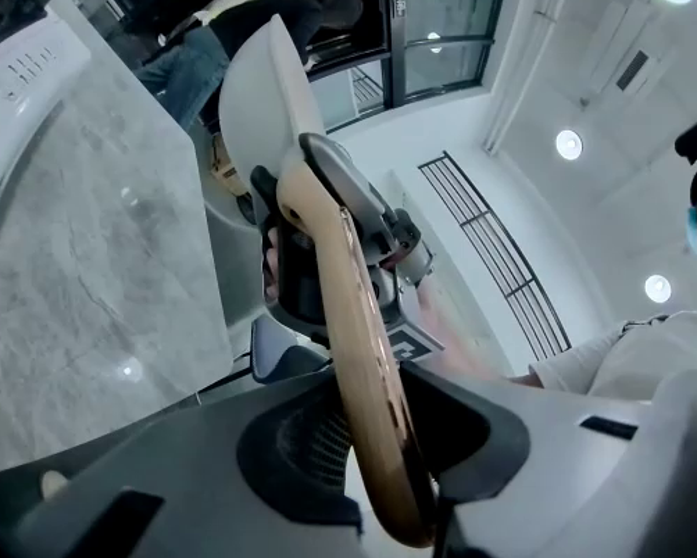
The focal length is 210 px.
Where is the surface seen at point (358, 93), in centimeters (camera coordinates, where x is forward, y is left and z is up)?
(230.8, -6.3, 255.6)

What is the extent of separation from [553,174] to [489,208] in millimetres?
1333

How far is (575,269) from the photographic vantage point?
248.3 cm

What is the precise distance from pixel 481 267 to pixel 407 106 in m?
2.846

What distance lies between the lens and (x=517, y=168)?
298.6 centimetres

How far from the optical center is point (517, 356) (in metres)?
2.679

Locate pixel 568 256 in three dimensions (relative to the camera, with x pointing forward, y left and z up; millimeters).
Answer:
(2559, -3922, 370)

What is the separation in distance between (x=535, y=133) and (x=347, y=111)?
3.160 metres

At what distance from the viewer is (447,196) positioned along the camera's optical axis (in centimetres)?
331.6

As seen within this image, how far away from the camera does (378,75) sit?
6.894ft

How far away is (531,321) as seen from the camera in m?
2.676

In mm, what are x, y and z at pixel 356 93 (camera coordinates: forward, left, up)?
(2300, -25, 2544)

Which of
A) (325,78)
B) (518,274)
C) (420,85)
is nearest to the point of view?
(325,78)

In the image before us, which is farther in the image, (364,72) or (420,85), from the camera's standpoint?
(420,85)

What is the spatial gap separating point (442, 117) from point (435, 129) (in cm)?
24.8

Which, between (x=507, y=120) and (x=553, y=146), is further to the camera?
(x=507, y=120)

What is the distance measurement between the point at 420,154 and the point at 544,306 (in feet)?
11.473

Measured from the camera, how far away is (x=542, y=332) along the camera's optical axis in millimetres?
2582

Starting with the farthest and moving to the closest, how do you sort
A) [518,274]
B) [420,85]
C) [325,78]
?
[518,274], [420,85], [325,78]

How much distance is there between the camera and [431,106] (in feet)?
8.010

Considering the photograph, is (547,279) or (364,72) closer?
(364,72)

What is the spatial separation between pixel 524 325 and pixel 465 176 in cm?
286.6

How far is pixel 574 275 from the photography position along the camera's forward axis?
2484 mm
